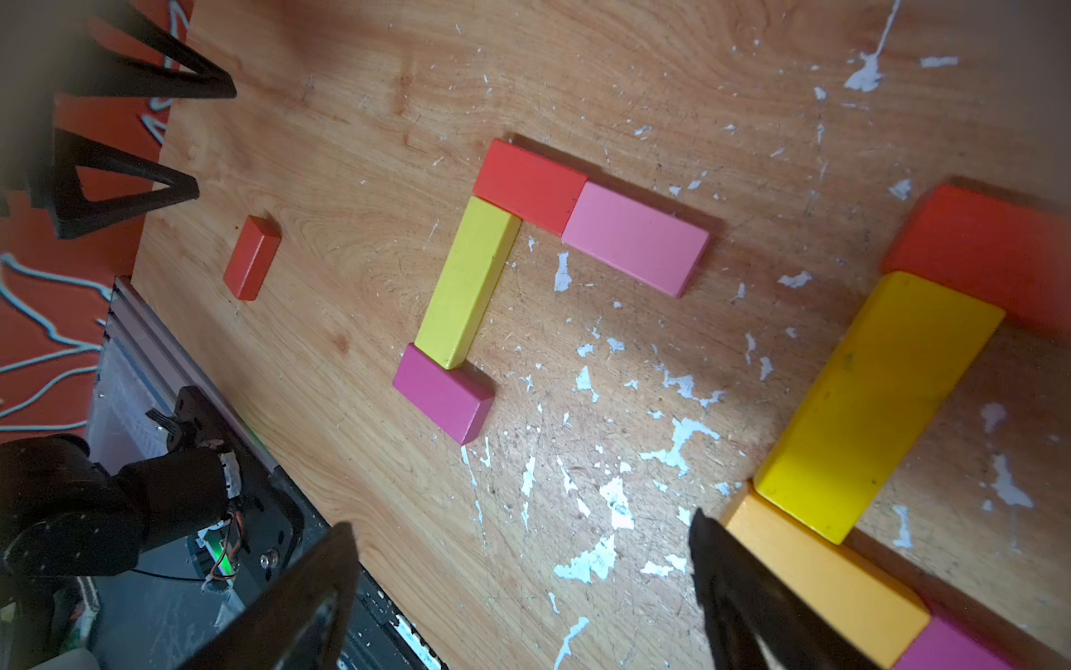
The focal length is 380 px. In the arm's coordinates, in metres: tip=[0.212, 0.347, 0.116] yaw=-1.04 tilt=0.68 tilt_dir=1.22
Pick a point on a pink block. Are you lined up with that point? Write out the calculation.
Pink block: at (645, 243)
Spot straight below the gripper: (620, 446)
Offset right in the image ≈ 0.016 m
Offset up in the image ≈ 0.088 m
Image right, in the arm's axes = (cos(yaw), sin(yaw)) = (cos(-1.04), sin(-1.04)) = (0.506, -0.862)
Image up, in the arm's axes = (-sin(yaw), cos(yaw)) = (0.862, 0.506)
Move = offset right · image right + offset up · image up = 0.016 · (0.506, -0.862) + 0.088 · (0.862, 0.506) = (0.084, 0.031) m
Goal = tip + move = (0.212, 0.347) + (0.084, 0.031) = (0.296, 0.378) m
Length of the move = √(0.084² + 0.031²) = 0.090 m
Lined up (within 0.02 m)? 0.090 ≥ 0.02, so no
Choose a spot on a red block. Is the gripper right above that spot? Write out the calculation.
Red block: at (522, 182)
Spot straight below the gripper: (620, 446)
Offset right in the image ≈ -0.045 m
Offset up in the image ≈ 0.124 m
Image right, in the arm's axes = (cos(yaw), sin(yaw)) = (cos(-1.04), sin(-1.04)) = (0.506, -0.862)
Image up, in the arm's axes = (-sin(yaw), cos(yaw)) = (0.862, 0.506)
Move = offset right · image right + offset up · image up = -0.045 · (0.506, -0.862) + 0.124 · (0.862, 0.506) = (0.084, 0.102) m
Goal = tip + move = (0.212, 0.347) + (0.084, 0.102) = (0.296, 0.449) m
Length of the move = √(0.084² + 0.102²) = 0.132 m
Lined up (within 0.02 m)? 0.132 ≥ 0.02, so no
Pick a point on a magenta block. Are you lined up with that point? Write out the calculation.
Magenta block: at (942, 647)
Spot straight below the gripper: (620, 446)
Offset right in the image ≈ 0.108 m
Offset up in the image ≈ -0.046 m
Image right, in the arm's axes = (cos(yaw), sin(yaw)) = (cos(-1.04), sin(-1.04)) = (0.506, -0.862)
Image up, in the arm's axes = (-sin(yaw), cos(yaw)) = (0.862, 0.506)
Move = offset right · image right + offset up · image up = 0.108 · (0.506, -0.862) + (-0.046) · (0.862, 0.506) = (0.015, -0.116) m
Goal = tip + move = (0.212, 0.347) + (0.015, -0.116) = (0.227, 0.231) m
Length of the move = √(0.015² + (-0.116)²) = 0.117 m
Lined up (within 0.02 m)? 0.117 ≥ 0.02, so no
